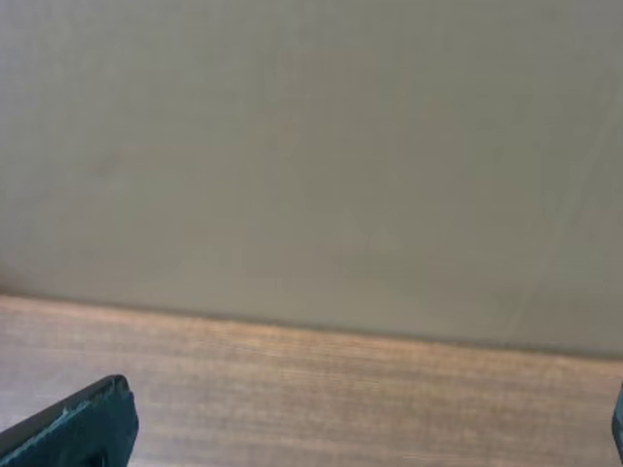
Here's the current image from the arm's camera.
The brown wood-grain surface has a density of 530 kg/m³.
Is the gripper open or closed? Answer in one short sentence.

The gripper is open.

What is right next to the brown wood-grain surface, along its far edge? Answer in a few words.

a plain greyish-beige surface

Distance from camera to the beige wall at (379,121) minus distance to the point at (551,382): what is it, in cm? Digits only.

-6.2

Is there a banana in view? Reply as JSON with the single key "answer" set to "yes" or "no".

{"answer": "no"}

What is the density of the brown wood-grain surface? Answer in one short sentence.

Its density is 530 kg/m³.

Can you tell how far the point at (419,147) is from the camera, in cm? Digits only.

23.6

